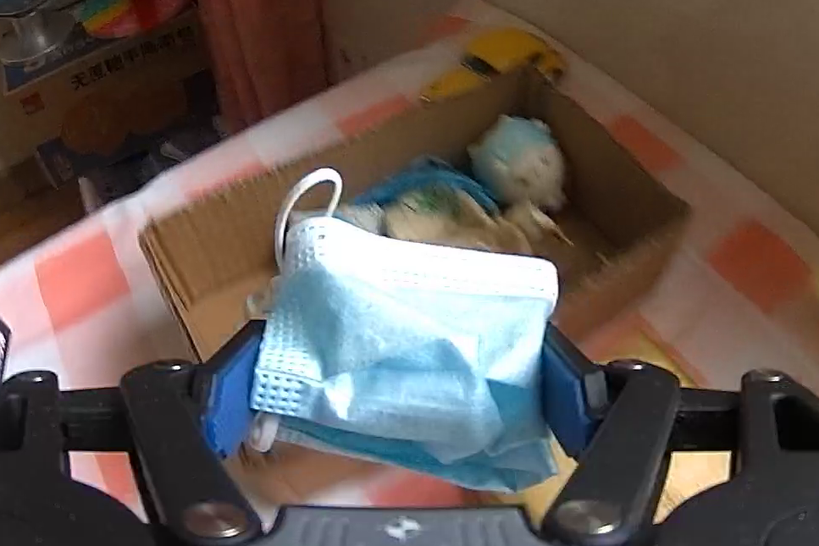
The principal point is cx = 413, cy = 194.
Along the camera axes (x right, y down, z forward), how far is the crumpled blue face mask from the camera in each direction? Give signed values in centimetres.
(0.2, 3.1, 12.1)
Roughly where is the pale blue plush toy relative to the camera, in centimetres? Use x right, y down, z forward for the axes and give x, y, z.
(6.2, -1.0, 32.9)
